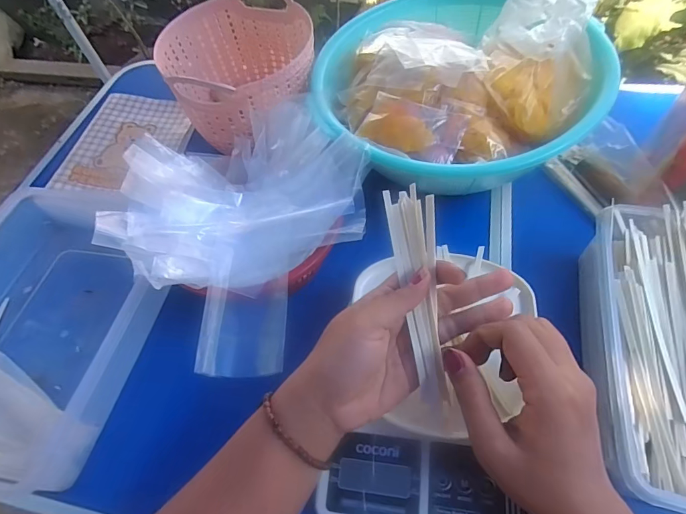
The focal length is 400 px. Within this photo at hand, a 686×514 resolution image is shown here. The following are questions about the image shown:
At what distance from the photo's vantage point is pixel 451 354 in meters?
0.262

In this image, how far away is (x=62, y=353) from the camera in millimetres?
400

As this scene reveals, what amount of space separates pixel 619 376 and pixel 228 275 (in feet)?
1.030

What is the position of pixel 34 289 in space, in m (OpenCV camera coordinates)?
(-0.339, 0.036, 0.443)

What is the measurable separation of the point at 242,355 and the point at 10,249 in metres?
0.334

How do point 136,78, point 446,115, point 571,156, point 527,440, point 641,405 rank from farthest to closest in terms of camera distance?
point 136,78 > point 571,156 > point 446,115 > point 641,405 > point 527,440

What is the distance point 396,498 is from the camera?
0.299m

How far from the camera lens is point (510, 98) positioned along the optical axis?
39.6 centimetres

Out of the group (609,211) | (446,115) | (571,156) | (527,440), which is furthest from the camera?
(571,156)

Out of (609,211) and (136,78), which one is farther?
(136,78)

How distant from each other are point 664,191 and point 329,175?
33.0 centimetres

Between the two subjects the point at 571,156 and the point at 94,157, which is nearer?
the point at 571,156

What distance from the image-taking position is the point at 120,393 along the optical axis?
373 mm

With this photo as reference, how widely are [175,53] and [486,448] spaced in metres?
0.528

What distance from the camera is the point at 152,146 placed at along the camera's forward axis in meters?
0.388

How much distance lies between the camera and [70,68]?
1737 mm

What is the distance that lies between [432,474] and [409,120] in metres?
0.306

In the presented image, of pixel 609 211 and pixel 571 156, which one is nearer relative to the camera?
pixel 609 211

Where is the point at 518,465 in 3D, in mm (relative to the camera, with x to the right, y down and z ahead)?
(97, 116, 224)

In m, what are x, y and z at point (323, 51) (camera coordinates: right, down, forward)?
(-0.022, -0.242, 0.473)

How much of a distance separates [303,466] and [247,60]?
52.1 cm

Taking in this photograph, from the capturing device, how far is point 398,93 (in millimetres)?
409

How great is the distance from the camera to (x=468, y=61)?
398 millimetres
